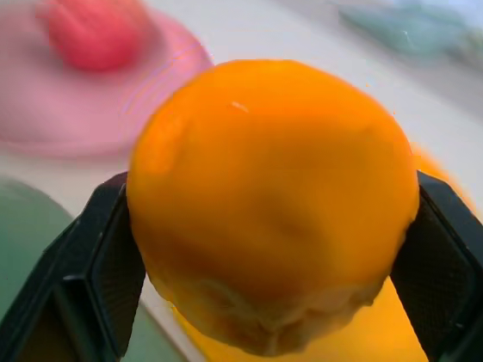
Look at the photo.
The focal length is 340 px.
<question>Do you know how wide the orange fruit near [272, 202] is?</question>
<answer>about 5.6 cm</answer>
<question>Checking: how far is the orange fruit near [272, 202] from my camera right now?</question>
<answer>about 5.8 cm</answer>
